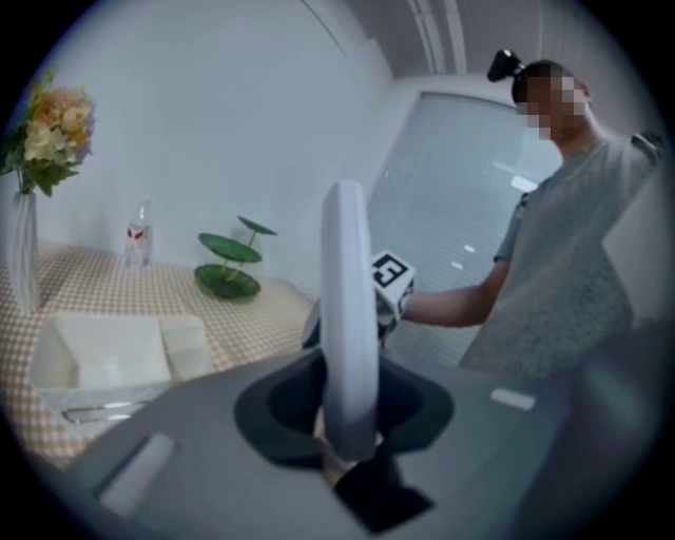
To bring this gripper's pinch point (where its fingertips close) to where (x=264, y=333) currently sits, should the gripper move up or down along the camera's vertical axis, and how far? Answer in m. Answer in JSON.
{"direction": "down", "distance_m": 0.132}

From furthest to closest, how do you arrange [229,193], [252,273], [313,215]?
[313,215]
[252,273]
[229,193]

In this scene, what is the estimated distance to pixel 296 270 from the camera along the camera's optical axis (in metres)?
0.93

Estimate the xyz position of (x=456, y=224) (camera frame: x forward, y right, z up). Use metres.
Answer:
(0.568, 0.490, 0.194)

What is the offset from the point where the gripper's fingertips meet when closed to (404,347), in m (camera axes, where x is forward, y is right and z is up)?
(0.499, 0.268, -0.275)

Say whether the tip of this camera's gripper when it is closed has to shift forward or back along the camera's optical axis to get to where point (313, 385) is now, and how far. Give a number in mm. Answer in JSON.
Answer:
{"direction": "back", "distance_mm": 33}

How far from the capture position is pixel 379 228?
0.73 m

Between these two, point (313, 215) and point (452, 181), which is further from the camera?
point (313, 215)

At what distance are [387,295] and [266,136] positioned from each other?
2.540 feet

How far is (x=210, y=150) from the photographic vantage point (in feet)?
1.33

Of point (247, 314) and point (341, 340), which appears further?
point (247, 314)

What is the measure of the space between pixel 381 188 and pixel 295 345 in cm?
79.1

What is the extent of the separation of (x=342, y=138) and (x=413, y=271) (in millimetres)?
965

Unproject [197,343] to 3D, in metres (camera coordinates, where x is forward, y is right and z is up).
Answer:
(0.194, -0.230, -0.119)

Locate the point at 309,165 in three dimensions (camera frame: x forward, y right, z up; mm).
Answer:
(728, -154, 544)

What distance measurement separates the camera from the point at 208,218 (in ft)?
1.67

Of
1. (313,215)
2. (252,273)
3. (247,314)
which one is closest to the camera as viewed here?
(247,314)

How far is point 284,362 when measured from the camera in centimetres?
6.9

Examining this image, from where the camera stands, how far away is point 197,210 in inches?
18.33

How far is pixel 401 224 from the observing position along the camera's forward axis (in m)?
0.68

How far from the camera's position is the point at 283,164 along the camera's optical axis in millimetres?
632

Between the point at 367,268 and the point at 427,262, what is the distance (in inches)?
24.94

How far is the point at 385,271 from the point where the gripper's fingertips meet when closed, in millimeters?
148

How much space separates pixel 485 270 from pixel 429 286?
23.7 centimetres

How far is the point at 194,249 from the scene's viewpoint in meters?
0.51

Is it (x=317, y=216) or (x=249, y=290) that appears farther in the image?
(x=317, y=216)

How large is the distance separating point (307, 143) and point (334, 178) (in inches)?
10.46
